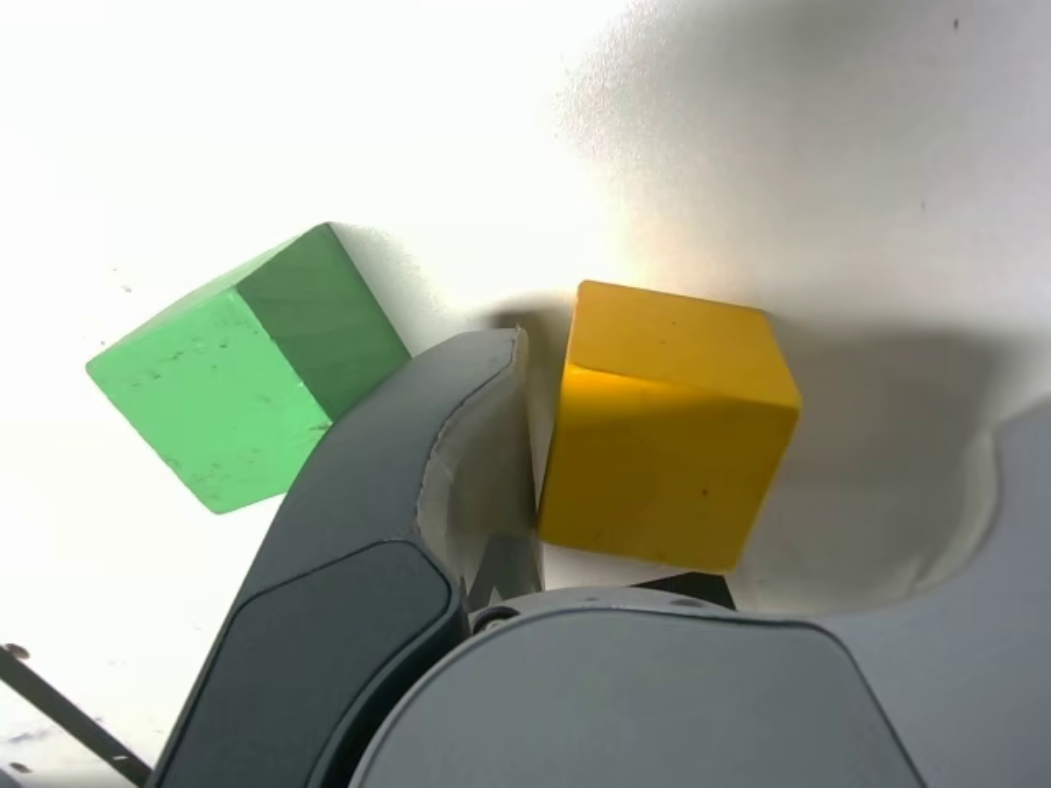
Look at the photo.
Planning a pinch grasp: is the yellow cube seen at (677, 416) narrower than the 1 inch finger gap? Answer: no
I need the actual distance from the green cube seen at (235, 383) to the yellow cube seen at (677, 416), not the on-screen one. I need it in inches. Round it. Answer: 3
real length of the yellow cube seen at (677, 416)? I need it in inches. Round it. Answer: 2
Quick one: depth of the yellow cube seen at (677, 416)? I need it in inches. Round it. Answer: 4
